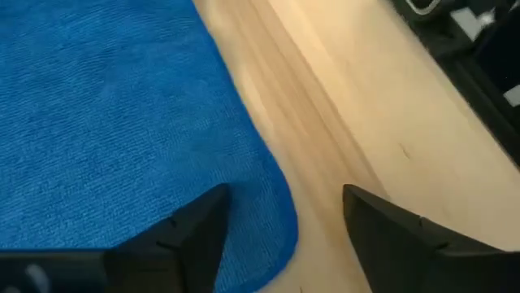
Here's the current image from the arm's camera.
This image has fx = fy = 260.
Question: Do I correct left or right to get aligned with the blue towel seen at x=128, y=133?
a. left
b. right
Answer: a

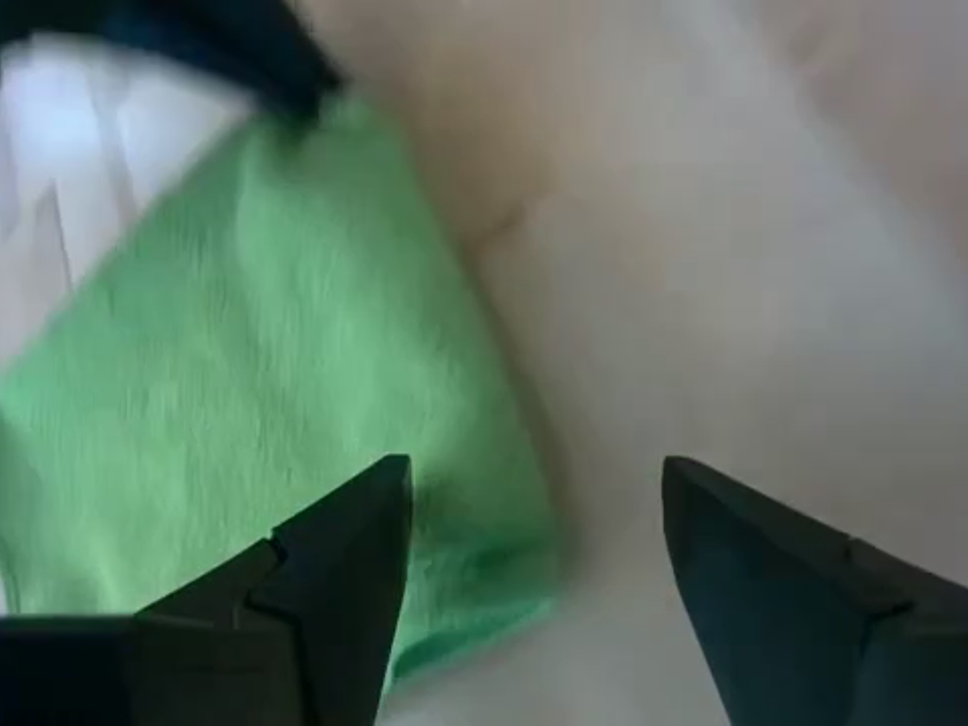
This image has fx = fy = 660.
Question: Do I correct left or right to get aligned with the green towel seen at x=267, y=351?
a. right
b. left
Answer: b

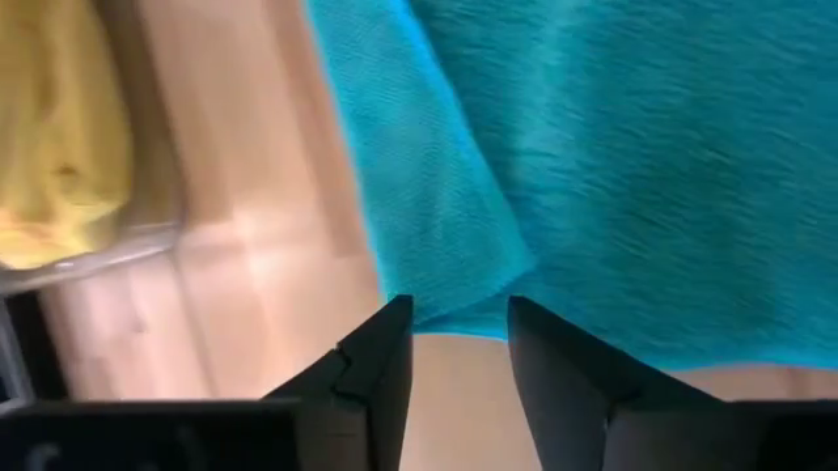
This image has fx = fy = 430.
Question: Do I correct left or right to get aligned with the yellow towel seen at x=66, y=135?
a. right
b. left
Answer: b

